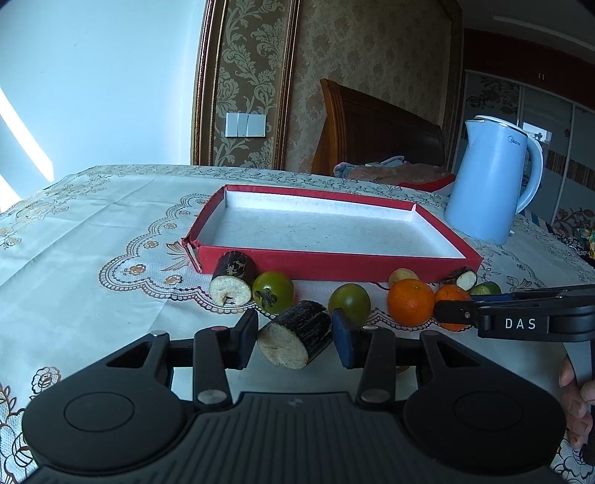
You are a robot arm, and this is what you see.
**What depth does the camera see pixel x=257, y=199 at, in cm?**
40.1

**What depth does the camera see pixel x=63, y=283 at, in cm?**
19.7

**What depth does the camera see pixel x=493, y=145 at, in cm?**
37.5

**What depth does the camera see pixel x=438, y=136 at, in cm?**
225.9

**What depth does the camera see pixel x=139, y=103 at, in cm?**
69.6

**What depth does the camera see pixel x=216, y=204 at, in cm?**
35.1

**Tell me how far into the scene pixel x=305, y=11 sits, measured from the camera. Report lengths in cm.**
90.3

